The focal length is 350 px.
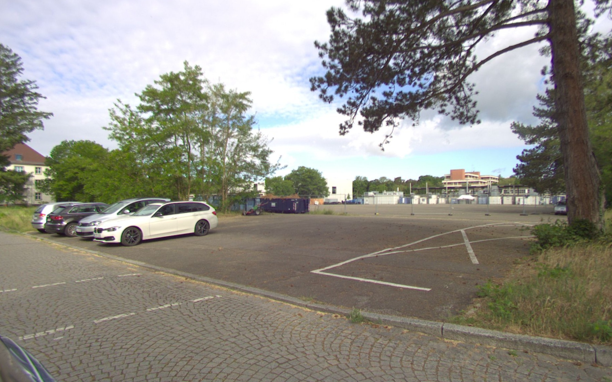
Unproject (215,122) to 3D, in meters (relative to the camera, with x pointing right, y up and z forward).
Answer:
(-6.98, 5.09, 26.56)

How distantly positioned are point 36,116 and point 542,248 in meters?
82.6

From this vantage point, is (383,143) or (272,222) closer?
(383,143)

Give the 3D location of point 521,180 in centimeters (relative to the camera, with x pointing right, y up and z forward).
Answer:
(2813, 135, 4520)

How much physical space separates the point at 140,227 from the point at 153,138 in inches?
397

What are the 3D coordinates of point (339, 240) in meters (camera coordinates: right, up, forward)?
(1.15, -1.64, 11.72)

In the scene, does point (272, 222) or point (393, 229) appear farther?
point (272, 222)

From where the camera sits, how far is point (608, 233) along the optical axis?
8.57 meters

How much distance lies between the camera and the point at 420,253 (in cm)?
879

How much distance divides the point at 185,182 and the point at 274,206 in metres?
13.7

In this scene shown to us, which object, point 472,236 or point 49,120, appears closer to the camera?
point 472,236

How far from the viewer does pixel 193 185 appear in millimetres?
25840

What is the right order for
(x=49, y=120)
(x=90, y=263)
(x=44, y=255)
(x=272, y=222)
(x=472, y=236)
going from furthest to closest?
(x=49, y=120), (x=272, y=222), (x=472, y=236), (x=44, y=255), (x=90, y=263)

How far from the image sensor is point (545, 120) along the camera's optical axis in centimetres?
4314

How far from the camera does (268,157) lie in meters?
26.7

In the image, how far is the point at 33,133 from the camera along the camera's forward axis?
212ft

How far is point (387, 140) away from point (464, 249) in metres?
4.93

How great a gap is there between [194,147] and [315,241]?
1551 centimetres

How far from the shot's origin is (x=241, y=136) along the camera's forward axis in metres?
27.8

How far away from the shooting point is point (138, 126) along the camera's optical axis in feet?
71.5

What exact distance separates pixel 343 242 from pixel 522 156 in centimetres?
3706

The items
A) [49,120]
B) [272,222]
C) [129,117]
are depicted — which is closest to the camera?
[272,222]

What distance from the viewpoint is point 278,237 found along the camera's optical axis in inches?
516
